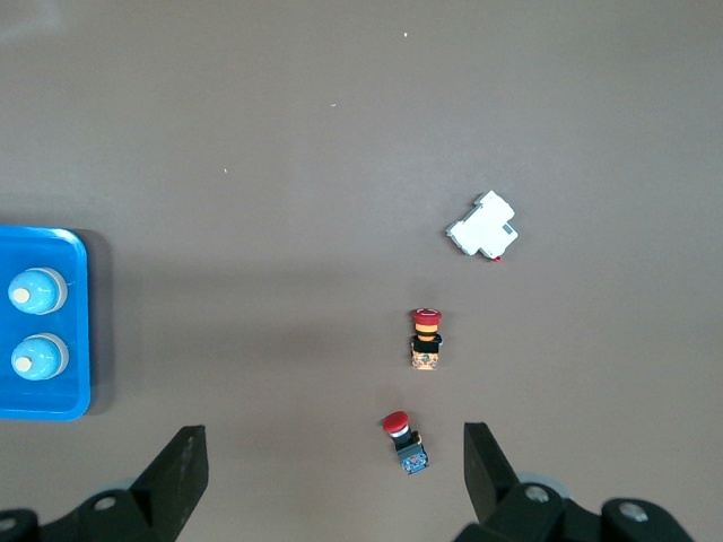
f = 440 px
[request] What is the distance between the camera and the surface at 200,331?
[1] 131.6cm [2] 285.4cm [3] 60.7cm [4] 28.0cm
[reply] 3
[request] What is the distance between the camera and the surface at 656,412?
[1] 115.5cm [2] 32.2cm [3] 61.0cm [4] 219.0cm
[reply] 3
[request] What is the distance between the camera and the surface at 574,138?
[1] 56.9cm [2] 97.3cm [3] 284.3cm [4] 166.3cm
[reply] 1
[request] What is the distance between the camera and the surface at 255,364?
[1] 61.1cm [2] 107.6cm [3] 34.7cm
[reply] 1
[request] What is the distance between the camera and the surface at 517,490?
[1] 10.8cm [2] 6.0cm
[reply] 1
[request] What is the distance between the camera and the surface at 207,340?
[1] 40.6cm [2] 136.4cm [3] 60.8cm [4] 91.1cm
[reply] 3
